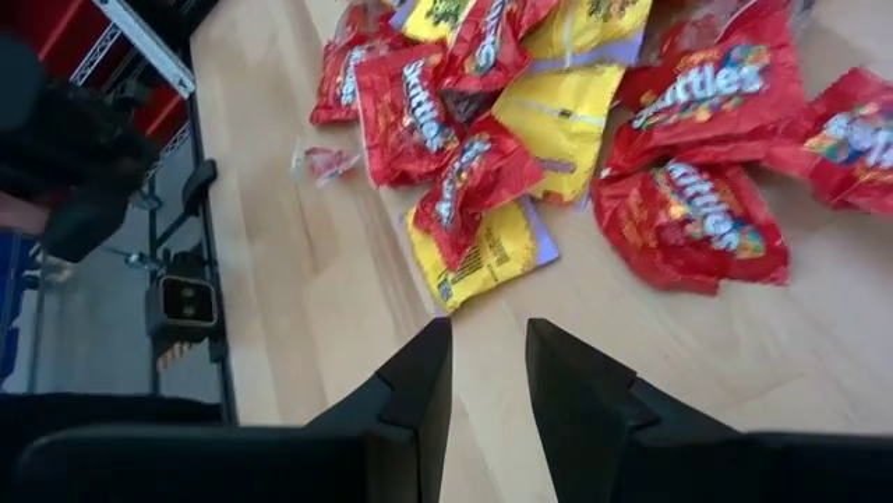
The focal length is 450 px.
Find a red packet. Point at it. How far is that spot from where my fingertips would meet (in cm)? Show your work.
Where the fingertips would meet: pixel (492, 332), depth ≈ 10.9 cm
Red packet: pixel (491, 173), depth ≈ 23.2 cm
Forward = object depth − fingertip depth = 23.2 − 10.9 = 12.3 cm
Right of the fingertips ≈ 1.2 cm
Down from the fingertips ≈ -6.0 cm
Total distance = √(forward² + right² + down²) = √(12.3² + 1.2² + (-6.0)²) = 13.7 cm
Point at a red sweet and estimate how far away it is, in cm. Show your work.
Pixel: (410, 132)
Edge pixels: (397, 52), (419, 181)
Size in the image = √((419 − 397)² + (181 − 52)²) = 131 px
Real size ≈ 8.1 cm
Distance from the camera = focal length × real size / size in the image = 450 × 8.1 / 131 = 27.8 cm
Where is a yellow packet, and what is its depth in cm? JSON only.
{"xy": [553, 105], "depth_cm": 23.3}
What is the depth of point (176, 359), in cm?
199.7
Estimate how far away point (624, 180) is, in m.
0.211
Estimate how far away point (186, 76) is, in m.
0.545
